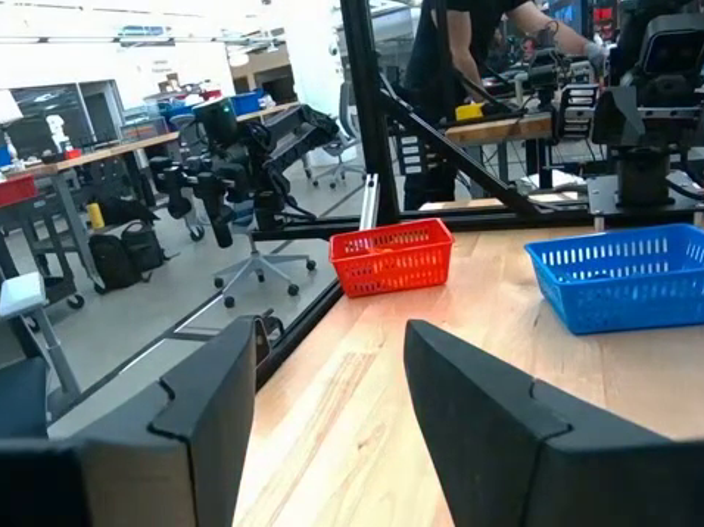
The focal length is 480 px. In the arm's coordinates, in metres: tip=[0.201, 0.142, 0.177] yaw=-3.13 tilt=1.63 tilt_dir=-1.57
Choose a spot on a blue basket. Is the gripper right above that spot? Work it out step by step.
Blue basket: at (651, 277)
Where the gripper would land: below the picture
Error right in the picture ≈ 0.261 m
Error up in the picture ≈ 0.271 m
Picture right, in the arm's axes = (cos(yaw), sin(yaw)) = (cos(-3.13), sin(-3.13)) = (-1.000, -0.012)
Picture up, in the arm's axes = (-sin(yaw), cos(yaw)) = (0.012, -1.000)
Move = error right × picture right + error up × picture up = 0.261 × (-1.000, -0.012) + 0.271 × (0.012, -1.000) = (-0.258, -0.274) m
New position = tip + move = (0.201, 0.142) + (-0.258, -0.274) = (-0.057, -0.132) m
Distance to move = √((-0.258)² + (-0.274)²) = 0.376 m
Lined up (within 0.02 m)? 0.376 ≥ 0.02, so no
